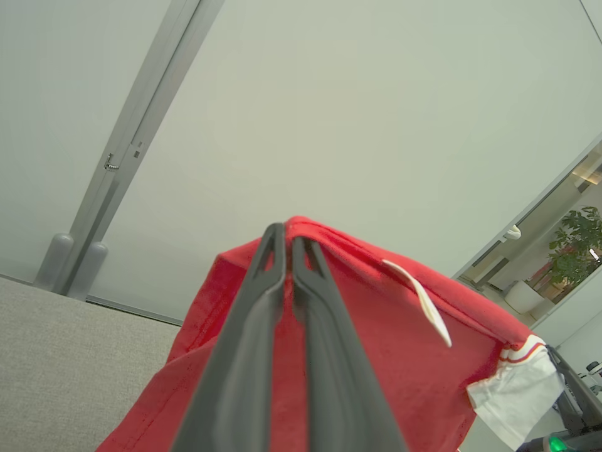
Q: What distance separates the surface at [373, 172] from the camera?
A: 684 mm
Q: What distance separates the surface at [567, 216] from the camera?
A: 3578 mm
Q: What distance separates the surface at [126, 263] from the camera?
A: 663 mm
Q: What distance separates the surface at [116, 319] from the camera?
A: 379 mm
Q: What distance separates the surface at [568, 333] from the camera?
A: 2882 mm
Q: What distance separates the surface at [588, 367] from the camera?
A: 2290 mm
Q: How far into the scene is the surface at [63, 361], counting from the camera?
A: 300 mm
